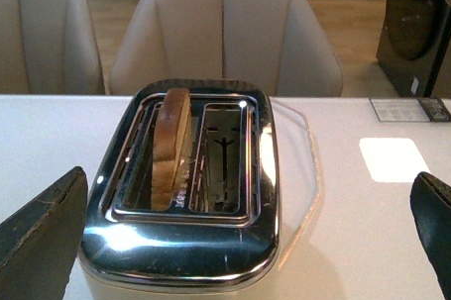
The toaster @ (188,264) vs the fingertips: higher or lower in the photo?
The toaster @ (188,264) is lower in the photo.
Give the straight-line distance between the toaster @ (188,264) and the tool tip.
approx 0.188 m
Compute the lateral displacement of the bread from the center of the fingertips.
For the bread: 0.045 m left.
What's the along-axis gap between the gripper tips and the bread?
Approximately 0.201 m.
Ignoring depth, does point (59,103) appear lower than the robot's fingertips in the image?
No.
